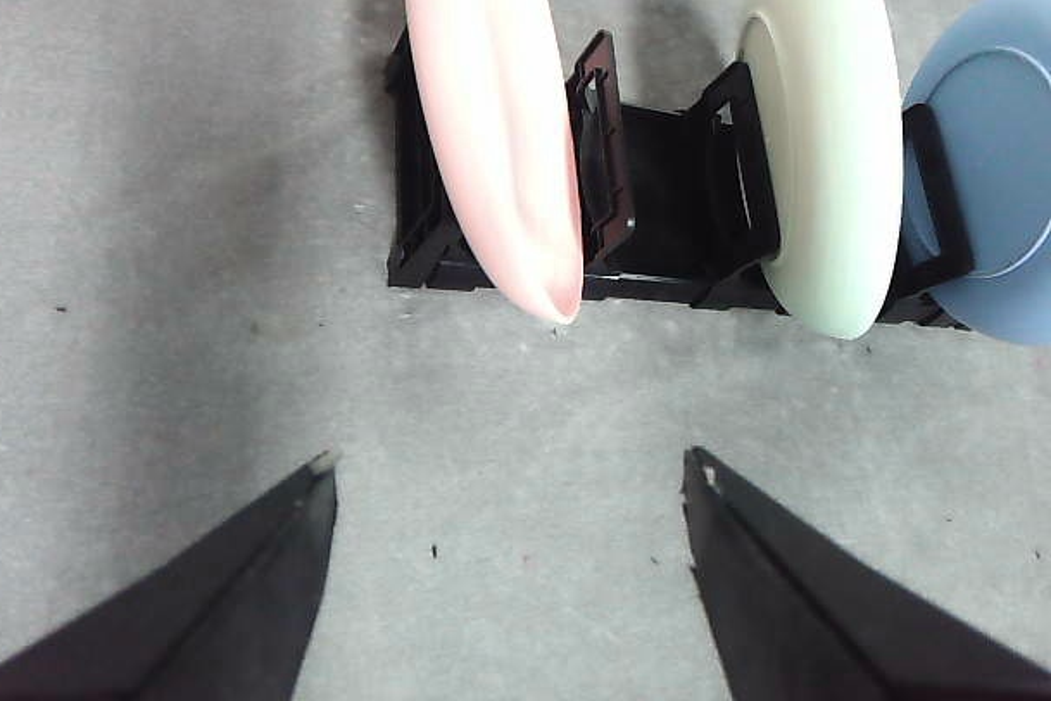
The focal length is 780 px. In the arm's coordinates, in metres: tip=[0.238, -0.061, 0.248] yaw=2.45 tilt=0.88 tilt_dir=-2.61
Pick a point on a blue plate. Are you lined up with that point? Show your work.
Blue plate: pixel (984, 78)
Spot straight below the gripper: (298, 595)
Offset right in the picture ≈ 0.302 m
Offset up in the picture ≈ 0.247 m
Picture right, in the arm's axes = (cos(yaw), sin(yaw)) = (cos(2.45), sin(2.45)) = (-0.770, 0.638)
Picture up, in the arm's axes = (-sin(yaw), cos(yaw)) = (-0.638, -0.770)
Move = offset right * picture right + offset up * picture up = 0.302 * (-0.770, 0.638) + 0.247 * (-0.638, -0.770) = (-0.390, 0.002) m
Goal = tip + move = (0.238, -0.061) + (-0.390, 0.002) = (-0.152, -0.059) m
Length of the move = sqrt((-0.390)^2 + 0.002^2) = 0.390 m
Lined up (within 0.02 m)? 0.390 >= 0.02, so no
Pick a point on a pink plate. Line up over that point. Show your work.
Pink plate: pixel (485, 52)
Spot straight below the gripper: (298, 595)
Offset right in the picture ≈ 0.016 m
Offset up in the picture ≈ 0.143 m
Picture right, in the arm's axes = (cos(yaw), sin(yaw)) = (cos(2.45), sin(2.45)) = (-0.770, 0.638)
Picture up, in the arm's axes = (-sin(yaw), cos(yaw)) = (-0.638, -0.770)
Move = offset right * picture right + offset up * picture up = 0.016 * (-0.770, 0.638) + 0.143 * (-0.638, -0.770) = (-0.104, -0.100) m
Goal = tip + move = (0.238, -0.061) + (-0.104, -0.100) = (0.134, -0.161) m
Length of the move = sqrt((-0.104)^2 + (-0.100)^2) = 0.144 m
Lined up to begin with (within 0.02 m)? 0.144 >= 0.02, so no
